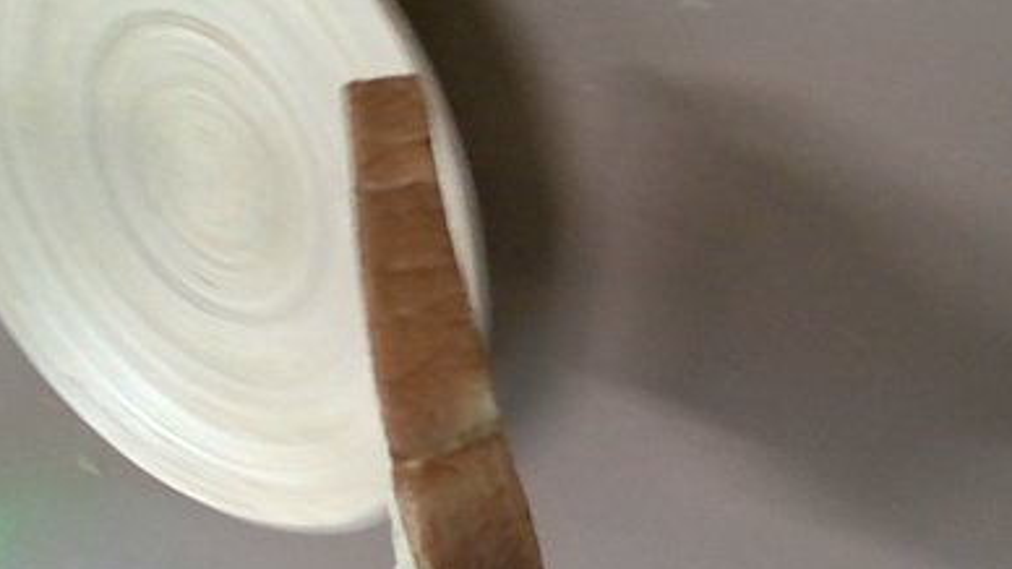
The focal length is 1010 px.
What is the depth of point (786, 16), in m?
0.274
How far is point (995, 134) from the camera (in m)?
0.261
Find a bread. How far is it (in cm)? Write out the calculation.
Pixel: (465, 538)
Endpoints: (376, 377), (487, 361)
Apparent span = sqrt((487 - 376)^2 + (377 - 361)^2) = 112 px
Real span ≈ 1.8 cm
Distance from the camera = focal length * real span / apparent span = 1010 * 1.8 / 112 = 16.2 cm
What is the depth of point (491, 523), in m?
0.154
